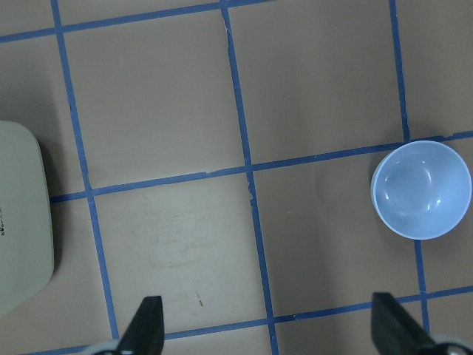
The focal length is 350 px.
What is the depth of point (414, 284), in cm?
54.5
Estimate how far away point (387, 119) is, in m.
0.510
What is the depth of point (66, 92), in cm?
49.5
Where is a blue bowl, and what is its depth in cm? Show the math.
Location: (421, 183)
Endpoints: (398, 149), (447, 231)
Size in pixels = √((447 − 398)² + (231 − 149)²) = 96 px
Actual size ≈ 13.8 cm
Distance from the camera = focal length × actual size ÷ size in pixels = 350 × 13.8 ÷ 96 = 50.3 cm
